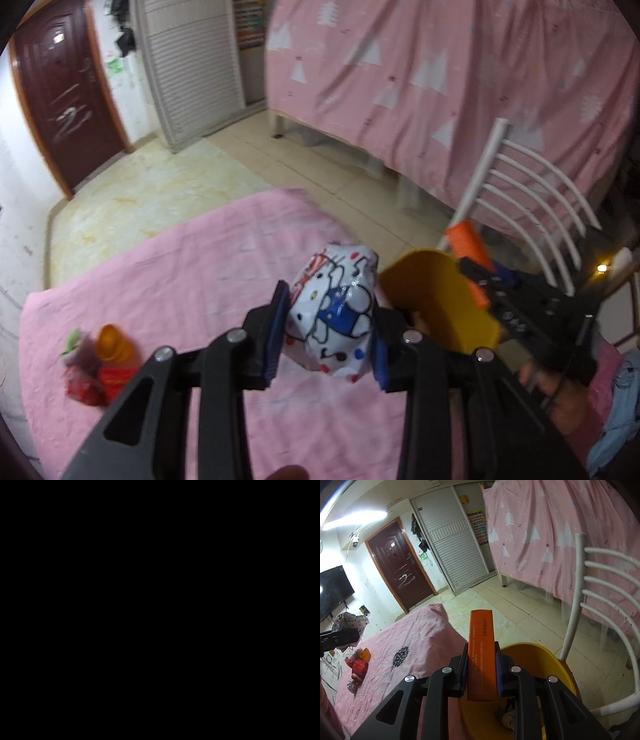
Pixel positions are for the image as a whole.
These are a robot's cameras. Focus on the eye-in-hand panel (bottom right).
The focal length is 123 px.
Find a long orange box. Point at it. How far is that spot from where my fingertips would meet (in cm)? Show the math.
Where the fingertips would meet: at (481, 650), depth ≈ 12.9 cm
Long orange box: at (482, 652), depth ≈ 10.1 cm
Ahead = object depth − fingertip depth = 10.1 − 12.9 = -2.8 cm
Right of the fingertips ≈ 0.1 cm
Down from the fingertips ≈ -0.6 cm
Straight-line distance = √(ahead² + right² + down²) = √((-2.8)² + 0.1² + (-0.6)²) = 2.9 cm
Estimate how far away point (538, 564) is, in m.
0.993
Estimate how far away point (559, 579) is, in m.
0.827
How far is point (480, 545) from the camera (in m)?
1.949
